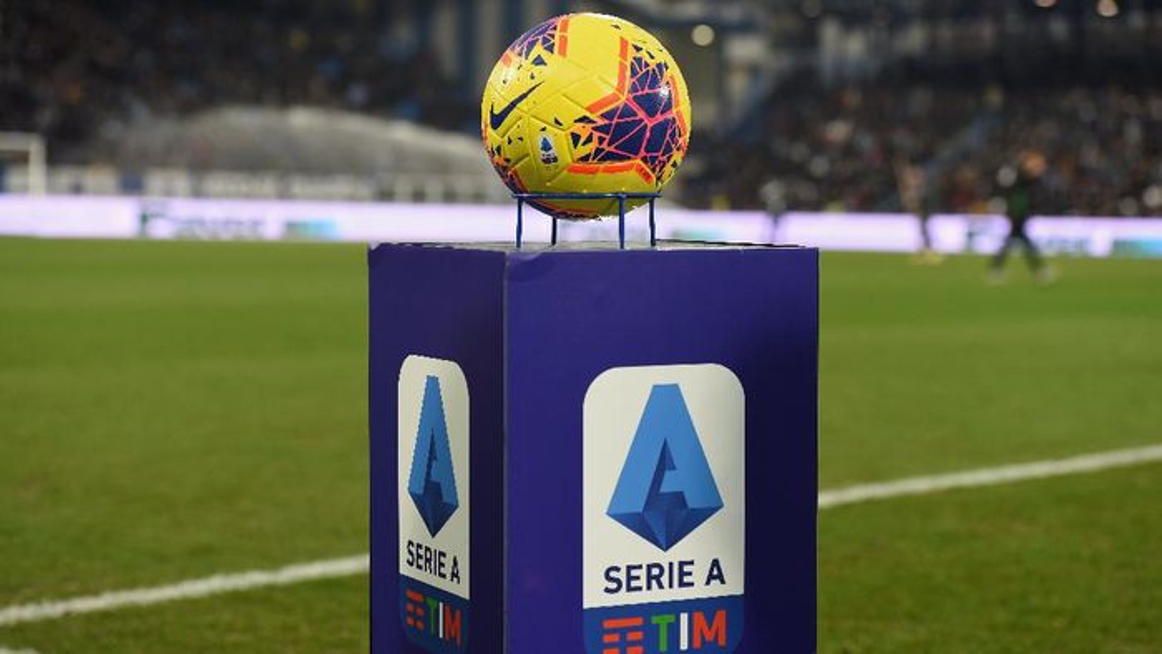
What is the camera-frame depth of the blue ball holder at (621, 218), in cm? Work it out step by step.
Edge pixels: (515, 219), (656, 219)
Real size across the line of sight ≈ 29.5 cm
Size in the image = 656 - 515 = 141 px
Focal length ≈ 1840 px
Depth = focal length * real size / size in the image = 1840 * 29.5 / 141 = 385.0 cm
